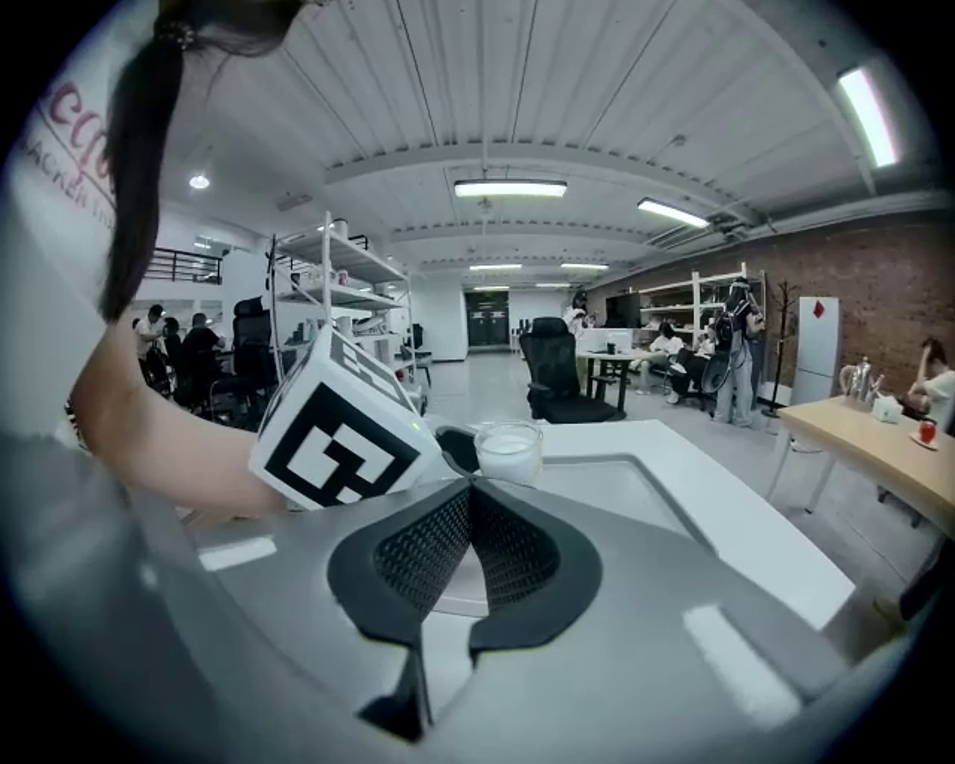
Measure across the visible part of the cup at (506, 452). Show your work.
Real size ≈ 5.1 cm
Endpoints: (476, 452), (540, 452)
Size in pixels = 540 − 476 = 64 px
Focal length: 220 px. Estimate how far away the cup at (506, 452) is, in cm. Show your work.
Depth = focal length × real size ÷ size in pixels = 220 × 5.1 ÷ 64 = 17.5 cm
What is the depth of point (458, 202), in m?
2.60
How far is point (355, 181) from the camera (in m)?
1.84
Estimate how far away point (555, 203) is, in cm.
262.6
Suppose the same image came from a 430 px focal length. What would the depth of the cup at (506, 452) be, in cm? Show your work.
Depth = focal length × real size ÷ size in pixels = 430 × 5.1 ÷ 64 = 34.3 cm
